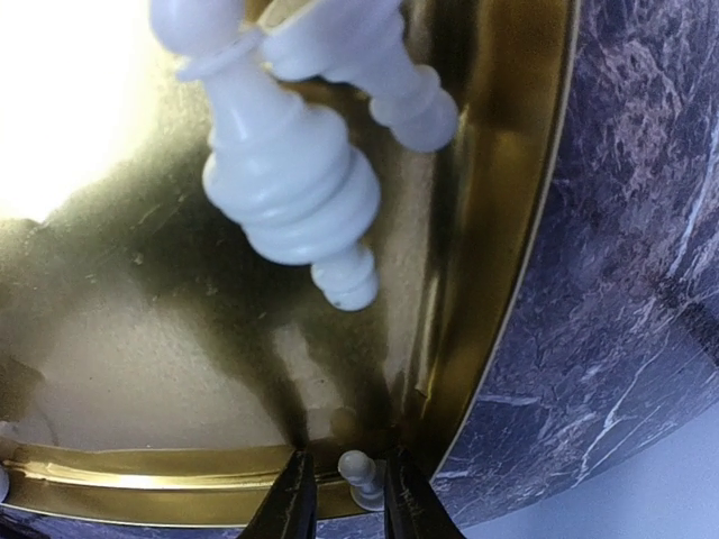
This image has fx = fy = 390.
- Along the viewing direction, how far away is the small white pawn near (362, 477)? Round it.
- The depth is 0.09m.
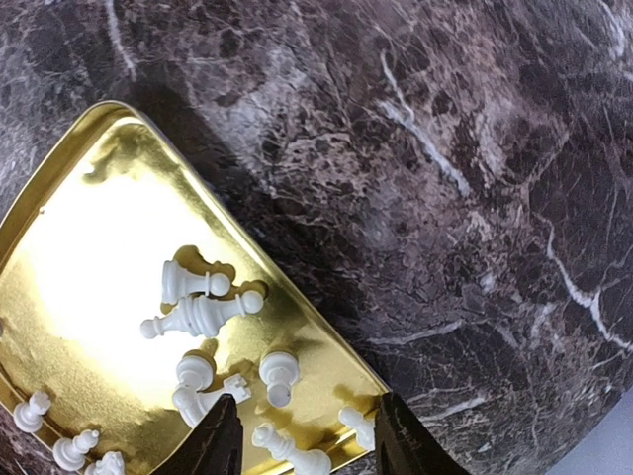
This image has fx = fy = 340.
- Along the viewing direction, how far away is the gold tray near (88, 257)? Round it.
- The depth is 0.12m.
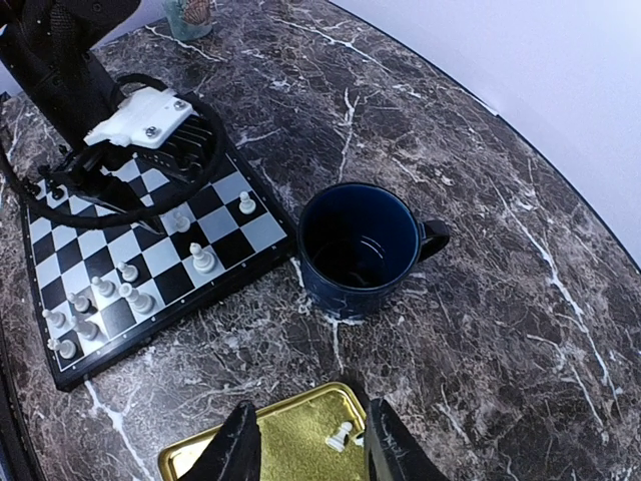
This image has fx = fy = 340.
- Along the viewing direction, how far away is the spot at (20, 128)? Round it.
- The depth is 0.43m.
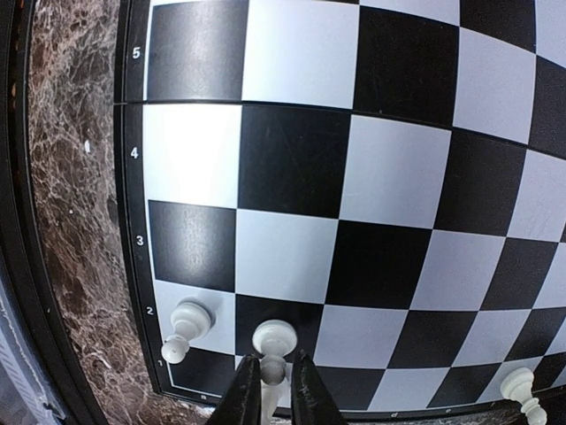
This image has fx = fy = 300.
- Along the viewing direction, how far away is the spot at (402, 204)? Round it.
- The depth is 0.09m.
